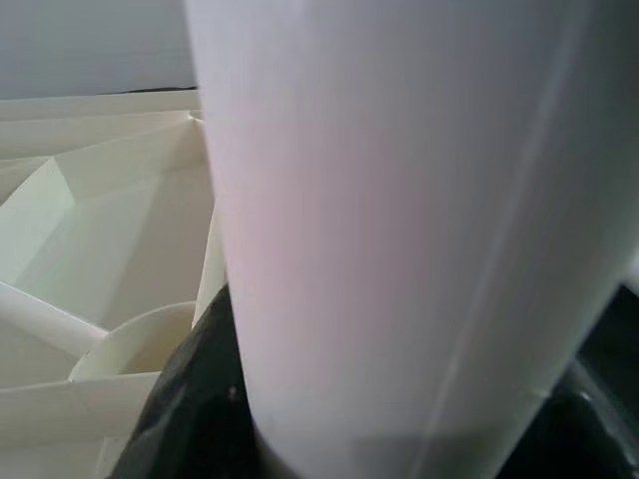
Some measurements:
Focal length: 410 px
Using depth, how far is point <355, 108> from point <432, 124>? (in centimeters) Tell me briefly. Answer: The vector from point <355, 108> to point <432, 124> has a length of 0.8 cm.
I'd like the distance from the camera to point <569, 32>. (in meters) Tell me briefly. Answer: Point <569, 32> is at a depth of 0.038 m.
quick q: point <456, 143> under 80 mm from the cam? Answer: Yep.
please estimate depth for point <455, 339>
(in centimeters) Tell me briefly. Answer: Point <455, 339> lies at roughly 5.3 cm from the camera.
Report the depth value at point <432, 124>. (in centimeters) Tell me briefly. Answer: The depth of point <432, 124> is 4.2 cm.
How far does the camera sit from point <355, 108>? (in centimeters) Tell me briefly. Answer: Point <355, 108> lies at roughly 4.3 cm from the camera.
